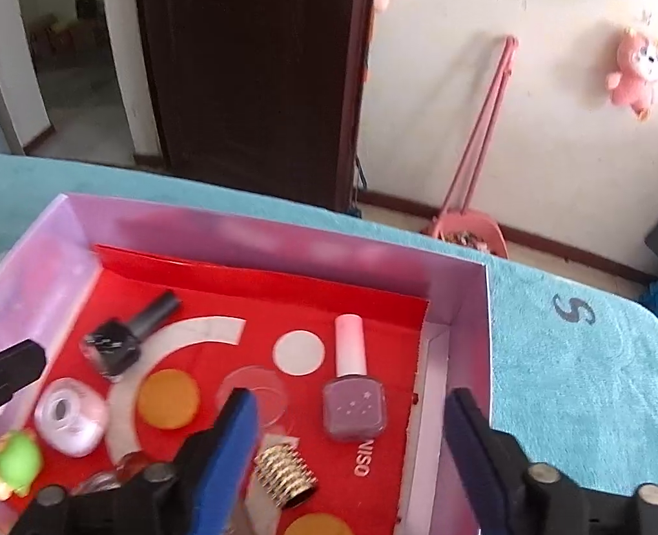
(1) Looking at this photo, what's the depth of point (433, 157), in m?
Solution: Somewhere near 1.204m.
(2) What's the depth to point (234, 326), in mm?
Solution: That's 259mm.
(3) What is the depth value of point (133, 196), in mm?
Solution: Roughly 354mm.
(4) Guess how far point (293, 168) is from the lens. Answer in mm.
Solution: The depth is 1063mm.
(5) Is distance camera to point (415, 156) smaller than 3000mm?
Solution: yes
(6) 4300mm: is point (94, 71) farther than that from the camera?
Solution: no
